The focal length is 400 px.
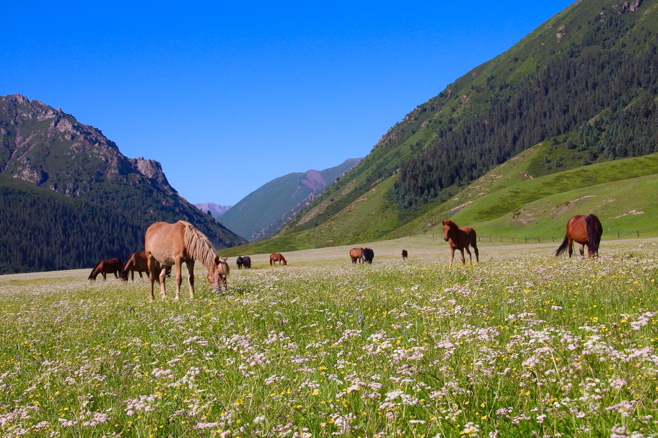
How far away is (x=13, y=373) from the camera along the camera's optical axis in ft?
20.0

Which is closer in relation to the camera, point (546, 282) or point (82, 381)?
point (82, 381)

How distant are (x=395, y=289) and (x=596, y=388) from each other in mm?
7923

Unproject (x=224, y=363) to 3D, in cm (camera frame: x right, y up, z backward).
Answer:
(-154, -215, -588)

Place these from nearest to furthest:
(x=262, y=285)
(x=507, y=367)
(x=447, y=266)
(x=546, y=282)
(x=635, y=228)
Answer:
(x=507, y=367) → (x=546, y=282) → (x=262, y=285) → (x=447, y=266) → (x=635, y=228)

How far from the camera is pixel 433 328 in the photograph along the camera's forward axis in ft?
20.6

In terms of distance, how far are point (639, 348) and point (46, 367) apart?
833cm

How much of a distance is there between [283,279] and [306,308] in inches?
298

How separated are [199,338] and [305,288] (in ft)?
20.3

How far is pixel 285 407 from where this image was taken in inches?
156

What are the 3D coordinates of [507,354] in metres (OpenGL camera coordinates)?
(2.21, -1.69, -4.92)

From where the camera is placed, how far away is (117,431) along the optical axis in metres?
4.24

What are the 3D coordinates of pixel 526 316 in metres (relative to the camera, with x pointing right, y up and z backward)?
(3.08, -1.52, -6.16)

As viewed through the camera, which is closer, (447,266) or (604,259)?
(604,259)

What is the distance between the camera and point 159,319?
953cm

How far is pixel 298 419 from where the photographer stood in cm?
390

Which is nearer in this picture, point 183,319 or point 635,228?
point 183,319

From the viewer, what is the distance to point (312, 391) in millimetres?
4299

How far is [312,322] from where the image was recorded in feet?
26.9

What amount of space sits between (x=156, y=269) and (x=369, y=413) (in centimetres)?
1839

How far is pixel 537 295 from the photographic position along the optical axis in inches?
328

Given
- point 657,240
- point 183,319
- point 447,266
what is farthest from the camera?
point 657,240

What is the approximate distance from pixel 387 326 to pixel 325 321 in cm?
138
